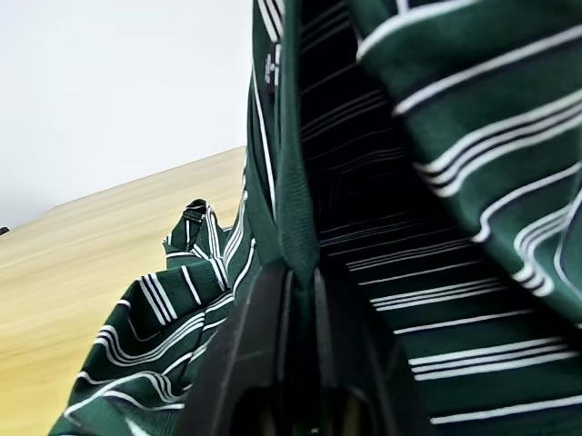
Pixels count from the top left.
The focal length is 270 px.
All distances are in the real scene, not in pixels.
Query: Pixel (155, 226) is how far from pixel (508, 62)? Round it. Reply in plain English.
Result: Close to 14 in.
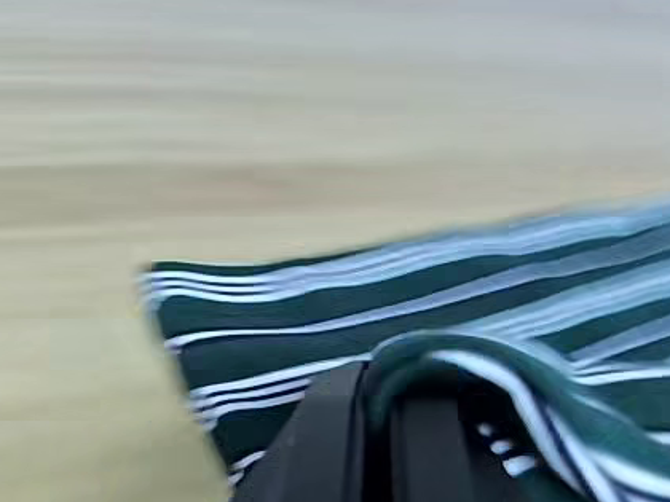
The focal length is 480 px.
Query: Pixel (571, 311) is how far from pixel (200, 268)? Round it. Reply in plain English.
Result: Close to 5 in.
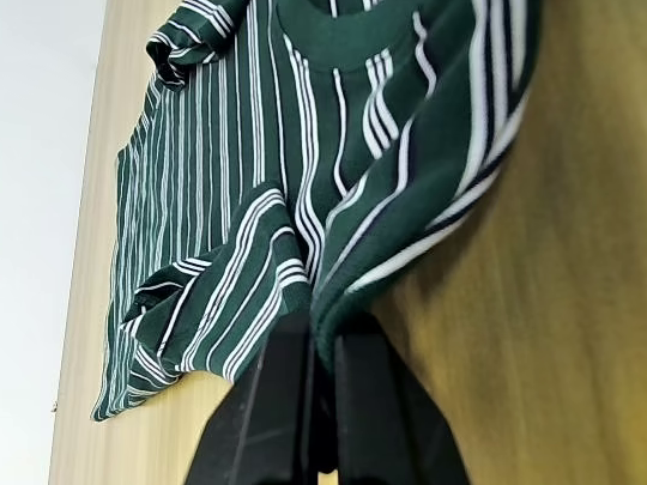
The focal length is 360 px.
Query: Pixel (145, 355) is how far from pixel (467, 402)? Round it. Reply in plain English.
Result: Close to 8 in.
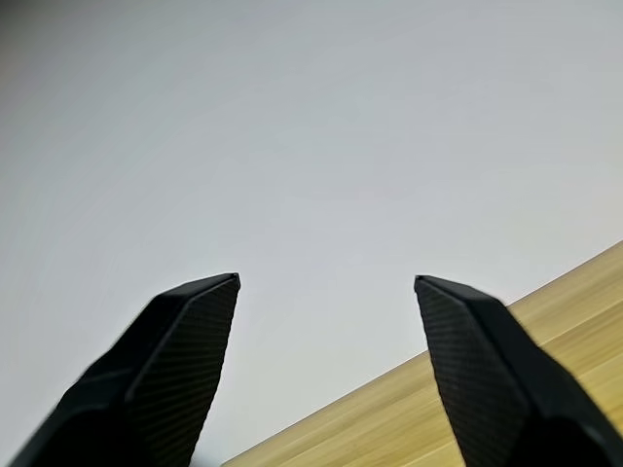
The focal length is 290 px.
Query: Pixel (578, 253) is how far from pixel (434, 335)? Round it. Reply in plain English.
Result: Close to 33 in.
